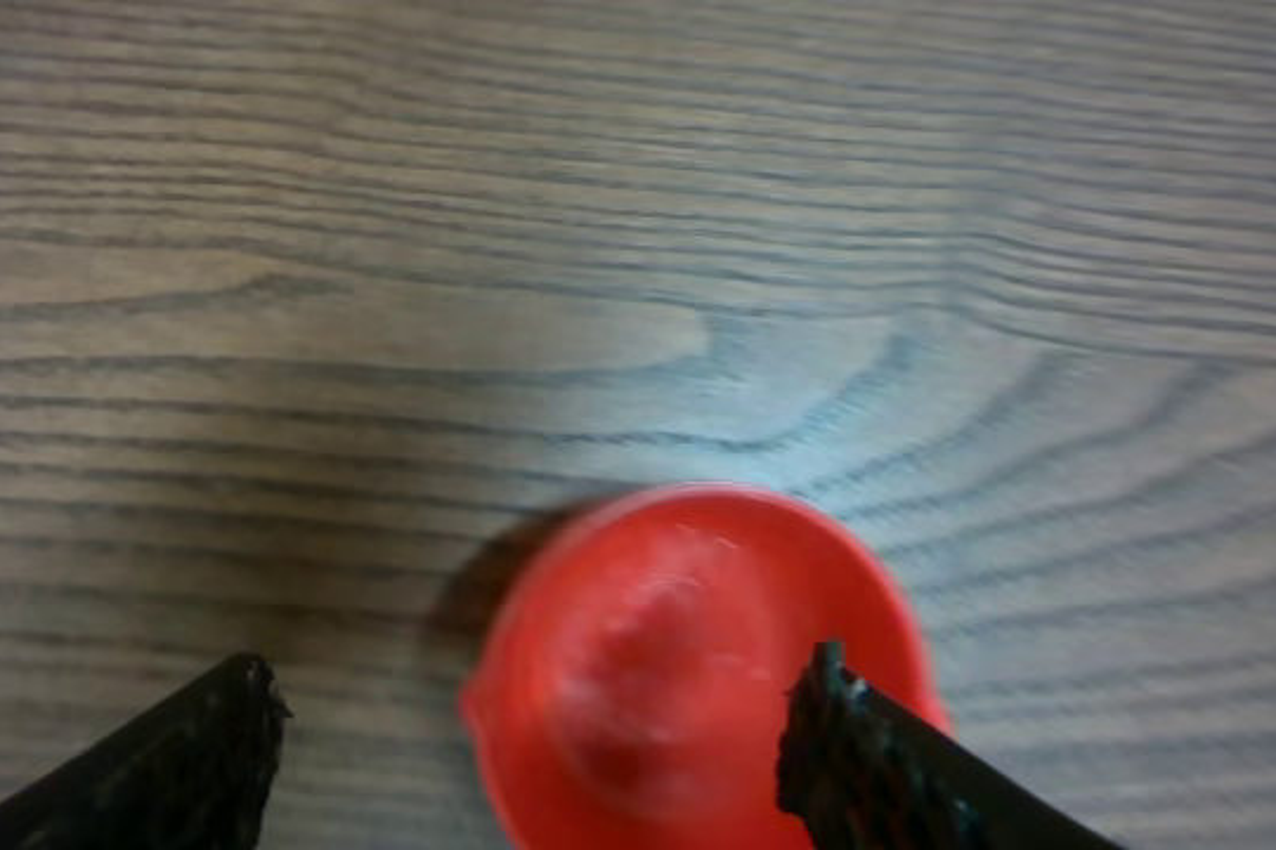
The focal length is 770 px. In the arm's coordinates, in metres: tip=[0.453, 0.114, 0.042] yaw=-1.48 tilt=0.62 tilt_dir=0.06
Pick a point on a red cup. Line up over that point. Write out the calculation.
Red cup: pixel (698, 638)
Going straight down, the gripper lands at: (536, 661)
Gap right in the picture: about 0.028 m
Gap up in the picture: about 0.003 m
Picture right, in the arm's axes = (cos(yaw), sin(yaw)) = (cos(-1.48), sin(-1.48)) = (0.091, -0.996)
Picture up, in the arm's axes = (-sin(yaw), cos(yaw)) = (0.996, 0.091)
Move = gap right * picture right + gap up * picture up = 0.028 * (0.091, -0.996) + 0.003 * (0.996, 0.091) = (0.006, -0.028) m
New position = tip + move = (0.453, 0.114) + (0.006, -0.028) = (0.459, 0.086) m
Distance to move = sqrt(0.006^2 + (-0.028)^2) = 0.029 m
Lined up before the move (within 0.02 m)? 0.029 >= 0.02, so no
